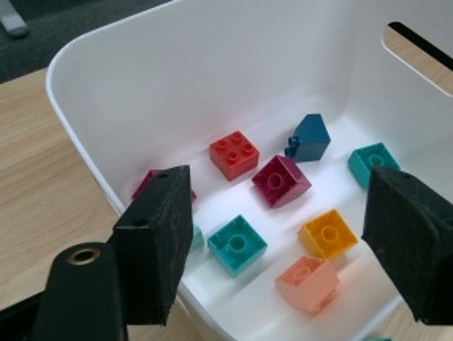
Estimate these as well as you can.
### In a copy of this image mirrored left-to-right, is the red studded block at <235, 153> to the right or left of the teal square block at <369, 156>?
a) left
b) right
b

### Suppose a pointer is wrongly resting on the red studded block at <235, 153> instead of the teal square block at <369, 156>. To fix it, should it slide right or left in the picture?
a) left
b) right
b

